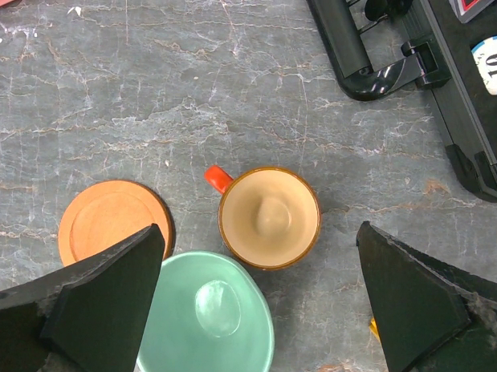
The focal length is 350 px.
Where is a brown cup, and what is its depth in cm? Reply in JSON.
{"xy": [268, 214], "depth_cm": 21.8}
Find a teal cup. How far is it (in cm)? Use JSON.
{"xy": [206, 346], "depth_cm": 25.4}
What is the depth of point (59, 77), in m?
0.292
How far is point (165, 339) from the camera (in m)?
0.228
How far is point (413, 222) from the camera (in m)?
0.267
